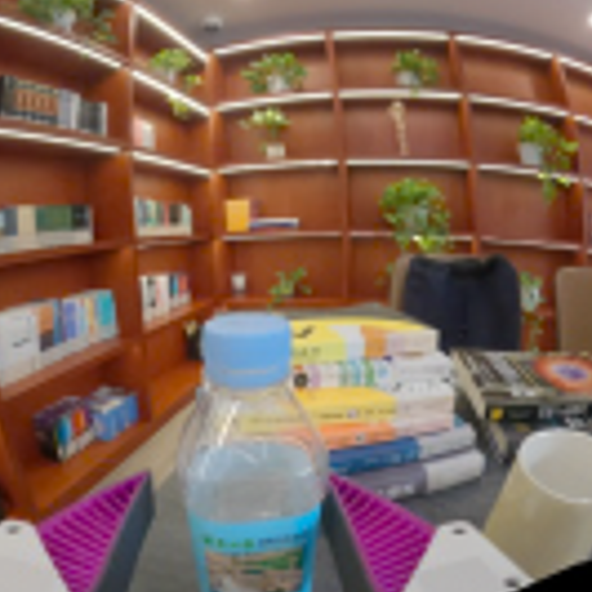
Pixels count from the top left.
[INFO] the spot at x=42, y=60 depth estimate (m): 1.1
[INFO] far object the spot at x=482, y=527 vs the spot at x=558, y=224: spot at x=558, y=224
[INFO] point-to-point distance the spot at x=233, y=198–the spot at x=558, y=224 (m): 2.2
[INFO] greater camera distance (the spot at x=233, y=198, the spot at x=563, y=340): spot at x=233, y=198
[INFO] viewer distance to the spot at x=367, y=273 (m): 2.3
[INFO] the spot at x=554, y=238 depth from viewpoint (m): 2.1
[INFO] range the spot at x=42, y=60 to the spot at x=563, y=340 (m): 3.0
